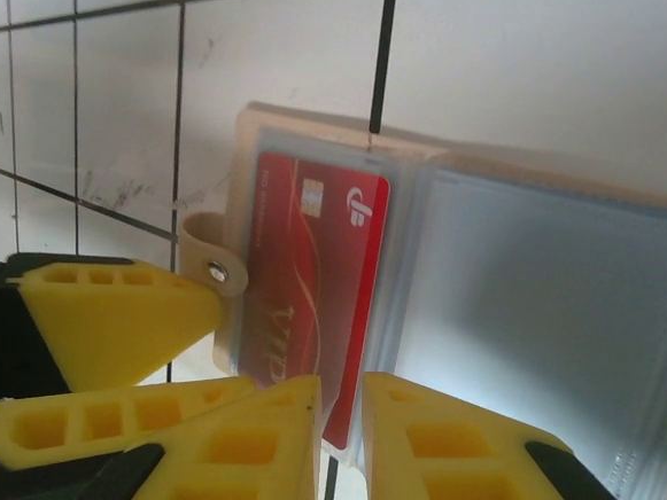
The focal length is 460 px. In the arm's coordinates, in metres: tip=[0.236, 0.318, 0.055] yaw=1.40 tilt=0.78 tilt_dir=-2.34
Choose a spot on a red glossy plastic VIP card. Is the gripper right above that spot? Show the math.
Red glossy plastic VIP card: at (318, 213)
Spot straight below the gripper: (423, 353)
Error right in the image ≈ -0.034 m
Error up in the image ≈ 0.037 m
Image right, in the arm's axes = (cos(yaw), sin(yaw)) = (cos(1.40), sin(1.40)) = (0.170, 0.985)
Image up, in the arm's axes = (-sin(yaw), cos(yaw)) = (-0.985, 0.170)
Move = error right * image right + error up * image up = -0.034 * (0.170, 0.985) + 0.037 * (-0.985, 0.170) = (-0.042, -0.027) m
Target = tip + move = (0.236, 0.318) + (-0.042, -0.027) = (0.194, 0.291) m
Length of the move = sqrt((-0.042)^2 + (-0.027)^2) = 0.050 m
Lined up (within 0.02 m)? 0.050 >= 0.02, so no
